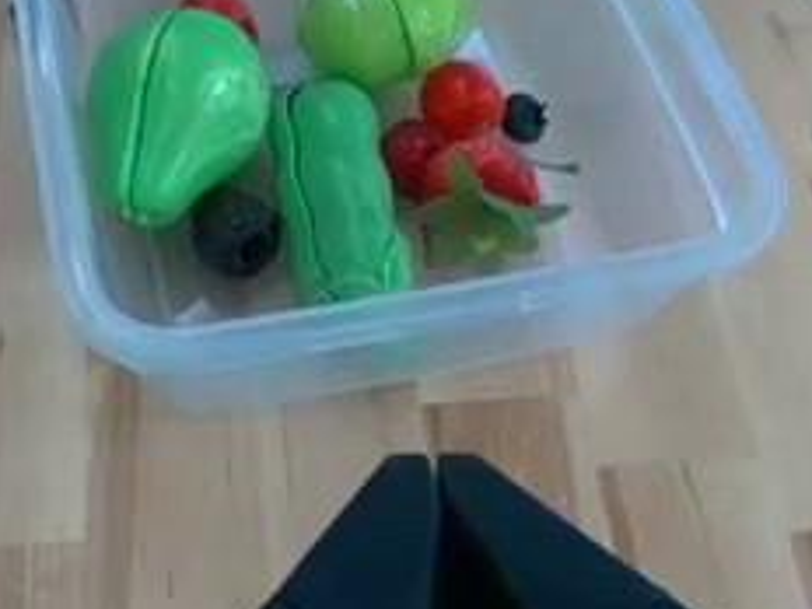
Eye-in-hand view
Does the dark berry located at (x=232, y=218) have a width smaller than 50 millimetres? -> Yes
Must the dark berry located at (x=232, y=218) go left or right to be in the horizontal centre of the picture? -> Right
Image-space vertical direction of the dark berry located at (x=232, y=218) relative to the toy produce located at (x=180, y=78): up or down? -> Down
